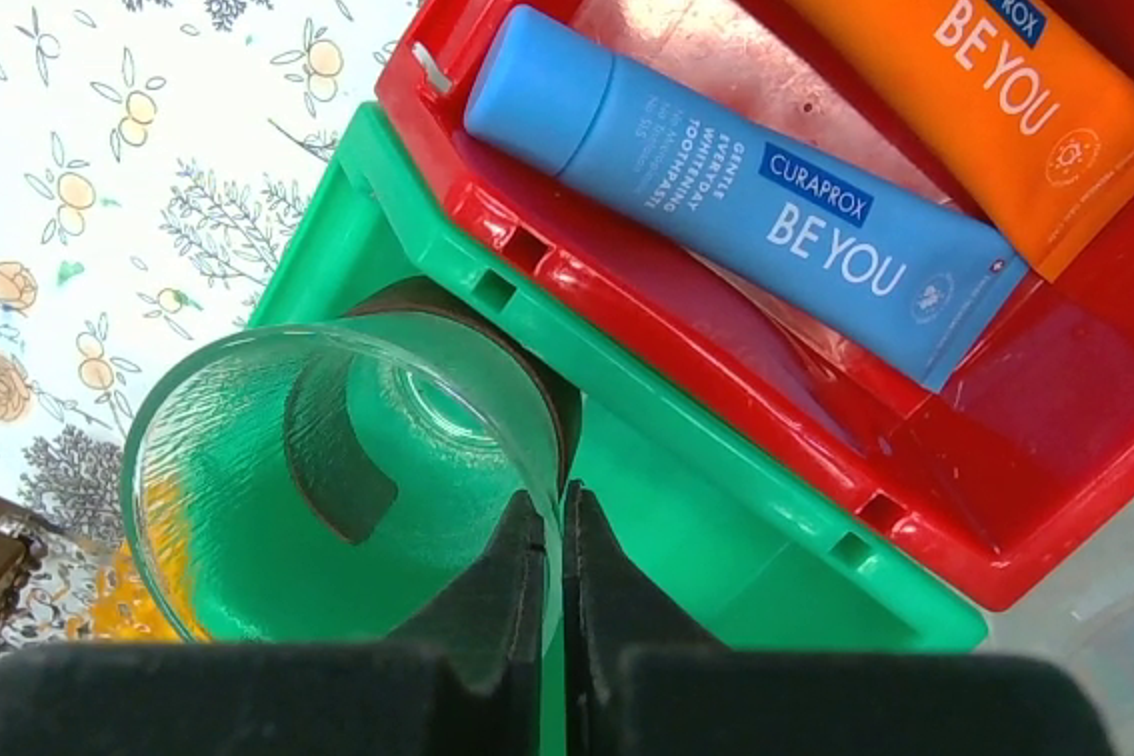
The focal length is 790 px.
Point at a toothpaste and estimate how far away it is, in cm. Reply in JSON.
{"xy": [905, 275], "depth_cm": 19.3}
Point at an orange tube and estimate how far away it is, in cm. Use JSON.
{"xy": [1037, 125], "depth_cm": 17.7}
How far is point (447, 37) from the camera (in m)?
0.175
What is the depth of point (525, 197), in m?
0.156
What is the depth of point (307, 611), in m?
0.164
